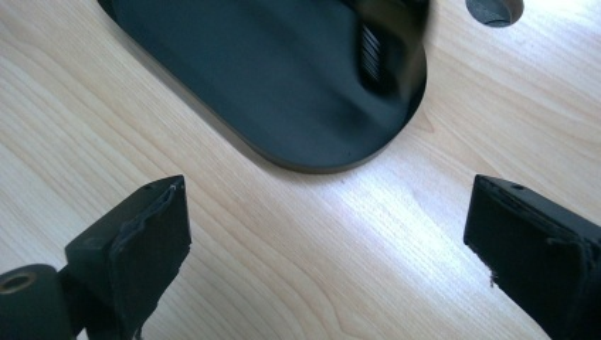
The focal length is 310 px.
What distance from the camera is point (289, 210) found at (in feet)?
0.76

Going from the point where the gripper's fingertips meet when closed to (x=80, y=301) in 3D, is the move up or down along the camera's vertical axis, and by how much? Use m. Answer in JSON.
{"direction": "down", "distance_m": 0.019}

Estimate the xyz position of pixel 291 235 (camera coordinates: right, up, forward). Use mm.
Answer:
(-6, -49, 227)

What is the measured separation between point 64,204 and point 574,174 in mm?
393

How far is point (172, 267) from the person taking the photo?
0.08m

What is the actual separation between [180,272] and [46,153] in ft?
0.48

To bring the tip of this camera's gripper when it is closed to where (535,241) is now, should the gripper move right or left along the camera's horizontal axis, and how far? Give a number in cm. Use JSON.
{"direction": "right", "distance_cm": 4.4}

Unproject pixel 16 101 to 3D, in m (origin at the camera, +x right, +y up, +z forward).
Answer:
(-0.236, 0.057, 0.255)

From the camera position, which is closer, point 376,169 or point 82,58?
point 376,169

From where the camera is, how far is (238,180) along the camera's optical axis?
0.24 metres

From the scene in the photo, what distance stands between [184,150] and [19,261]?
0.14m

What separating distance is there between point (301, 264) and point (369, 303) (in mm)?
55

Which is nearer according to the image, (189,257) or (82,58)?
(189,257)

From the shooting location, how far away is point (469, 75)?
10.00 inches

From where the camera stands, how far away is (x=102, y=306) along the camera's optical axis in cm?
6.0

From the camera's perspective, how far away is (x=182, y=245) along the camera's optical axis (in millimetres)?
86

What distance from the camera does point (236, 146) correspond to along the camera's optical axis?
0.798ft

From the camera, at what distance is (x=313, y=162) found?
23.8 cm

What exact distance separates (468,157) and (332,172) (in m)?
0.11

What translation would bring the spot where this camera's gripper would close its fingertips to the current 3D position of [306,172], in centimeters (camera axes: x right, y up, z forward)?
(-0.4, 0.5, 12.2)

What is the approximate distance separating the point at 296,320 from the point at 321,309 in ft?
0.06

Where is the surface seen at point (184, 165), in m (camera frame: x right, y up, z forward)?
(-0.090, 0.004, 0.240)

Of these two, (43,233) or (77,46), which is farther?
(77,46)

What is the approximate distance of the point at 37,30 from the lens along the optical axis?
10.60 inches

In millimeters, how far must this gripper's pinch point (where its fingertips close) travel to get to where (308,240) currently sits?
123
